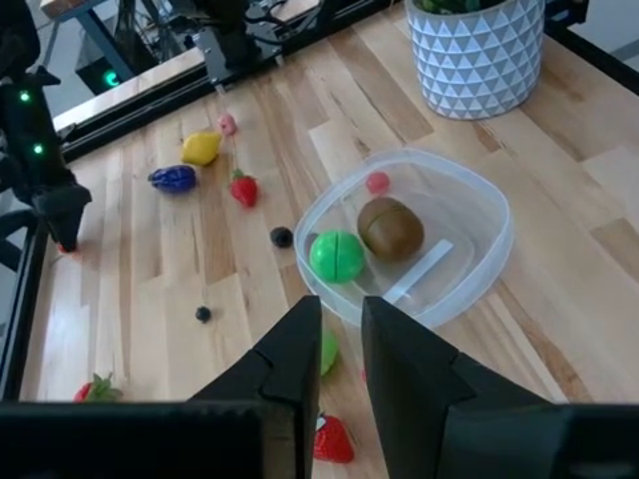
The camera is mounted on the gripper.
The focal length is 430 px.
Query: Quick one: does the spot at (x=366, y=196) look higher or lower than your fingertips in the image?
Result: Higher.
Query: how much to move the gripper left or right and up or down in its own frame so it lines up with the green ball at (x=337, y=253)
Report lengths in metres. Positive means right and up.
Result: [0.013, -0.081]
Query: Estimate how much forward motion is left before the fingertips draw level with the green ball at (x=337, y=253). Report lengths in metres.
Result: 0.254
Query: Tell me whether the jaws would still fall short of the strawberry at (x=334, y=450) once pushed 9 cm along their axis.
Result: Yes.
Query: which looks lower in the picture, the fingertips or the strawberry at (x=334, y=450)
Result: The strawberry at (x=334, y=450).
